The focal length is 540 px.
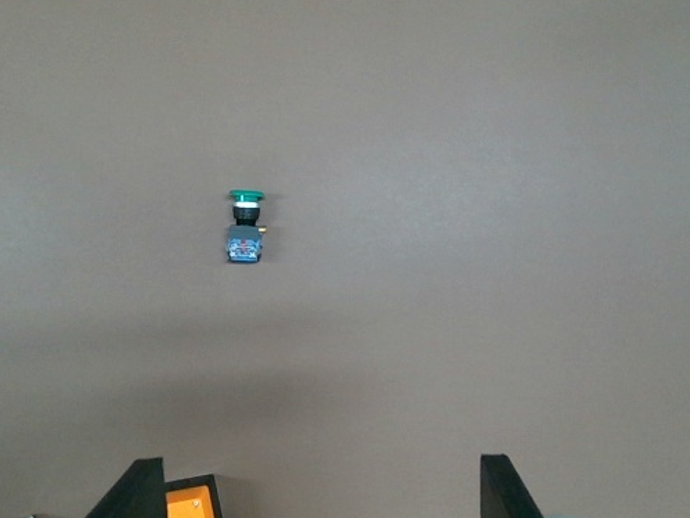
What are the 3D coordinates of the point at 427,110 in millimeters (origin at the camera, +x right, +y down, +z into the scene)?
(95, -169, 611)

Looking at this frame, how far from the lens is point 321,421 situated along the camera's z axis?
2.030ft

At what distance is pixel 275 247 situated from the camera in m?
0.613

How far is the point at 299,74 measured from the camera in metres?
0.607

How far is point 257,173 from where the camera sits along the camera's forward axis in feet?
2.002

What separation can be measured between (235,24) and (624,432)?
0.658 m

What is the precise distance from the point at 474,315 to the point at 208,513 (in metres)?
0.367

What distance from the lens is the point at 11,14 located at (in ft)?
1.972

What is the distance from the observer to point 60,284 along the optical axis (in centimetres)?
61.0

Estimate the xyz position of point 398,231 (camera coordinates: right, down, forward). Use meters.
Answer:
(0.062, -0.031, 0.615)

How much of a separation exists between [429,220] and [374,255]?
0.246 ft

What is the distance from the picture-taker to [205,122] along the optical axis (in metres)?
0.607

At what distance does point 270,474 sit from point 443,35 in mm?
542

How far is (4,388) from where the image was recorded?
2.007 ft

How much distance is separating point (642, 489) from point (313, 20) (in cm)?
67.7

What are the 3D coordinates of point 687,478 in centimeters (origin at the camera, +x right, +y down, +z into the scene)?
(41.8, 26.7, 63.0)

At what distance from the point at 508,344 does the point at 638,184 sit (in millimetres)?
241

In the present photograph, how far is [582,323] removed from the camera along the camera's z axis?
2.041 feet
